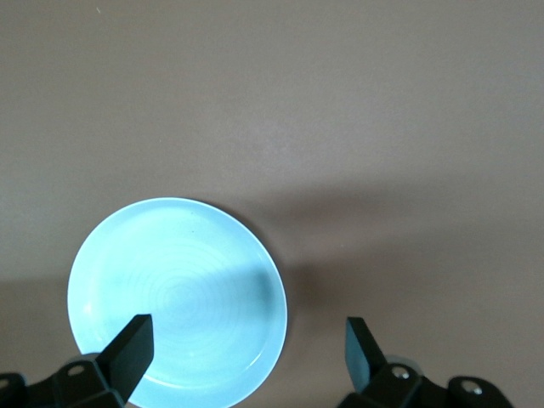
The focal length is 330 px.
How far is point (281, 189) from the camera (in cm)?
26.5
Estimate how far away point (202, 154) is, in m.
0.27
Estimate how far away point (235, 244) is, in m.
0.27
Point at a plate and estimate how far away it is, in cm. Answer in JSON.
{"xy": [174, 259], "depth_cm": 27.8}
